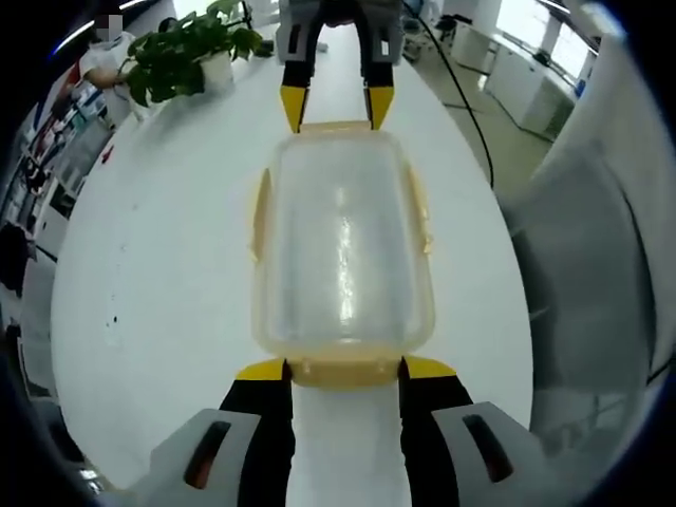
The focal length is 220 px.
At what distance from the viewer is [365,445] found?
0.525ft

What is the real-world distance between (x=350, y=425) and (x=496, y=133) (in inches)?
91.80

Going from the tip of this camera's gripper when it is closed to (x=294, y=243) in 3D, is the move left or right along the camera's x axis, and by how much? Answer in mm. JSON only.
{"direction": "left", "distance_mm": 44}

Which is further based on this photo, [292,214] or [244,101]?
[244,101]

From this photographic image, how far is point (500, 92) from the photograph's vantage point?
160.6 cm

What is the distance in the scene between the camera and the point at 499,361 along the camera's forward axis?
0.18m

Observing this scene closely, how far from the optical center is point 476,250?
0.767 ft

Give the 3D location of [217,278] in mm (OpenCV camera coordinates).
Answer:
(-144, 27, 226)

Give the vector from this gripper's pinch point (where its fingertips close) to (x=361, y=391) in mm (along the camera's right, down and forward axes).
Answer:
(20, 78, 58)

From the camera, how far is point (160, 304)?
0.21 m

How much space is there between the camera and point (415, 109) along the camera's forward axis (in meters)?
0.34

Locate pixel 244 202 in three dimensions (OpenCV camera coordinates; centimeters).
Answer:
(-12.7, -6.7, 26.2)

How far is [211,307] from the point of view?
0.21 meters

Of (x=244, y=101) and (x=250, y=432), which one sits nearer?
(x=250, y=432)

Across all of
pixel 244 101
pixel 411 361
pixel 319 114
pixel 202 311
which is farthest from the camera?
pixel 244 101

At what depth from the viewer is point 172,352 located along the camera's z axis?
192 mm

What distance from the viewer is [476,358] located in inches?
7.45

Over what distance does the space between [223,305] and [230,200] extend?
0.14 meters

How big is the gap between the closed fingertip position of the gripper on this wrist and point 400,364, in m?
0.04

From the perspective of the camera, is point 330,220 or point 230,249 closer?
point 330,220

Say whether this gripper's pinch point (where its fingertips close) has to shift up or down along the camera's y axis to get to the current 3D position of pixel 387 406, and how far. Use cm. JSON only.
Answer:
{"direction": "down", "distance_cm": 9.5}

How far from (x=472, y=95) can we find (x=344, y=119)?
2.58 meters

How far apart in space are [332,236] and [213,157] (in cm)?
26.2

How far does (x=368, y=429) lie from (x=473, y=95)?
291.1 cm

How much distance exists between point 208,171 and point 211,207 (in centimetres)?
7.8

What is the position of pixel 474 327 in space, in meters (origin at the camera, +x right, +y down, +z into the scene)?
(0.141, 0.079, 0.202)

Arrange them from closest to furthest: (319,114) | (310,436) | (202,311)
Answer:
(310,436) < (202,311) < (319,114)
